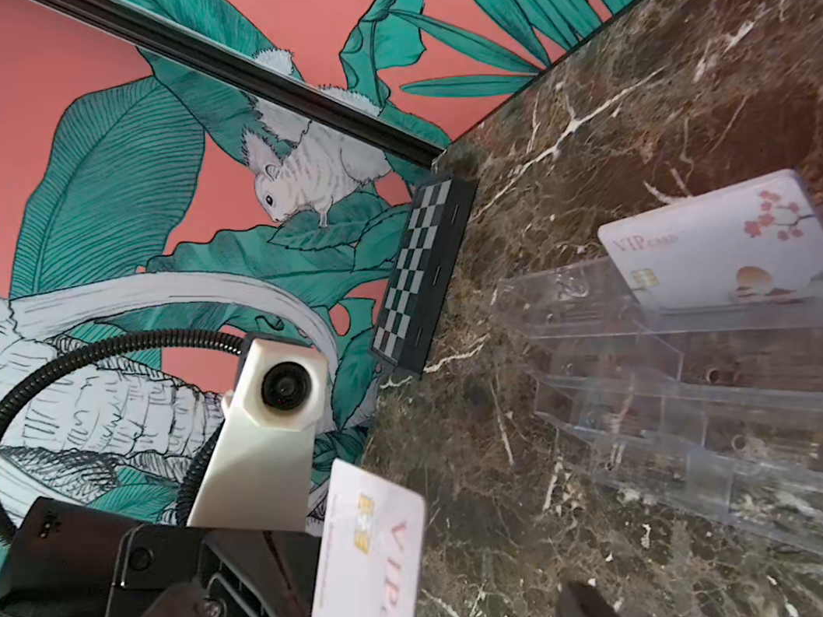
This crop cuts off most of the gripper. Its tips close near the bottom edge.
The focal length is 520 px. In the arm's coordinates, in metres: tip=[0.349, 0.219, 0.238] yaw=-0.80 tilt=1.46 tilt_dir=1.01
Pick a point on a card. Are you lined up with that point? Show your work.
Card: pixel (724, 247)
Going straight down, the gripper lands at: (413, 614)
Offset right in the picture ~ 0.045 m
Offset up in the picture ~ 0.127 m
Picture right, in the arm's axes = (cos(yaw), sin(yaw)) = (cos(-0.80), sin(-0.80)) = (0.697, -0.717)
Picture up, in the arm's axes = (-sin(yaw), cos(yaw)) = (0.717, 0.697)
Move = offset right * picture right + offset up * picture up = 0.045 * (0.697, -0.717) + 0.127 * (0.717, 0.697) = (0.122, 0.056) m
Target = tip + move = (0.349, 0.219) + (0.122, 0.056) = (0.471, 0.275) m
Distance to move = sqrt(0.122**2 + 0.056**2) = 0.134 m
Lined up (within 0.02 m)? 0.134 >= 0.02, so no
